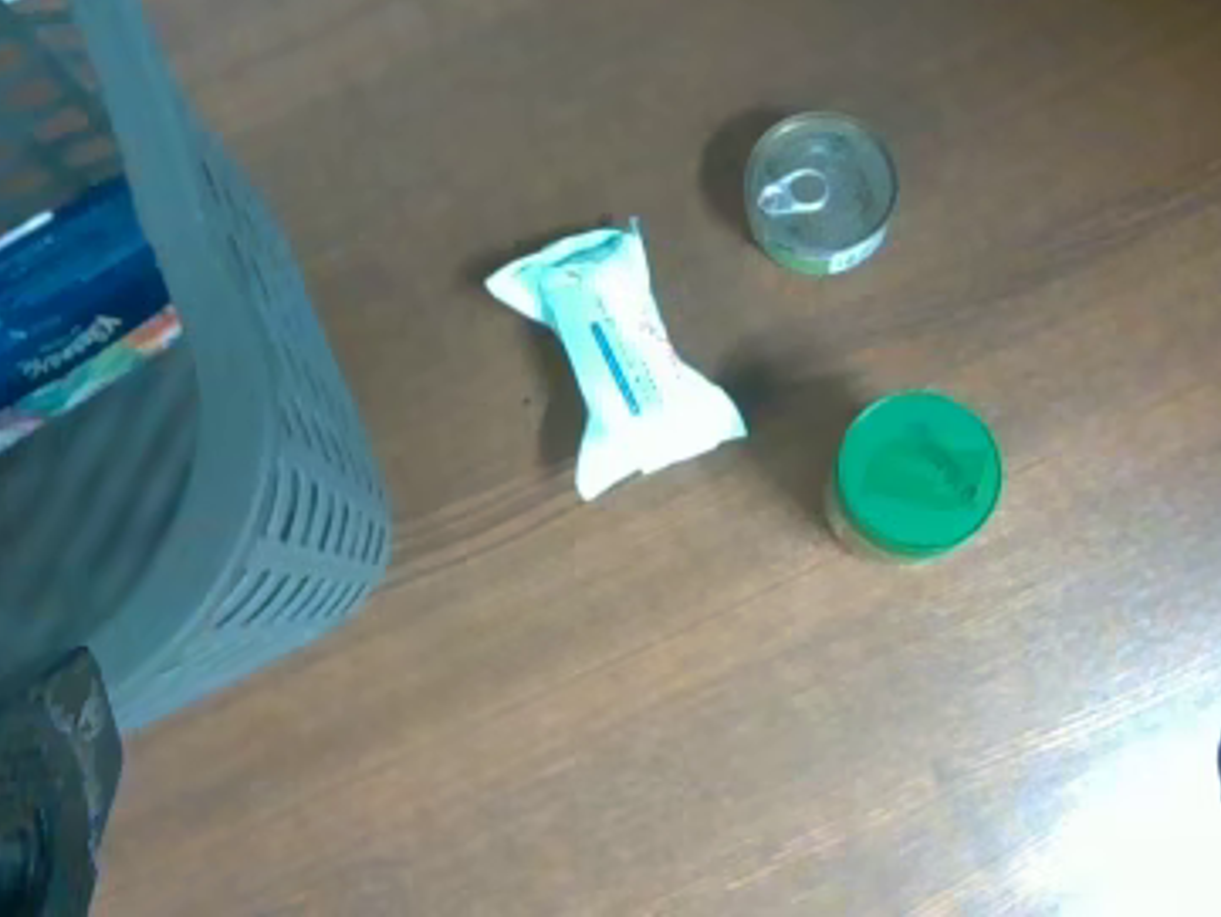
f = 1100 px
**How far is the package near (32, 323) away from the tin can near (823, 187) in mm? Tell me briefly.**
About 363 mm, straight-line.

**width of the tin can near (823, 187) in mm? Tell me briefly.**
Looks like 71 mm.

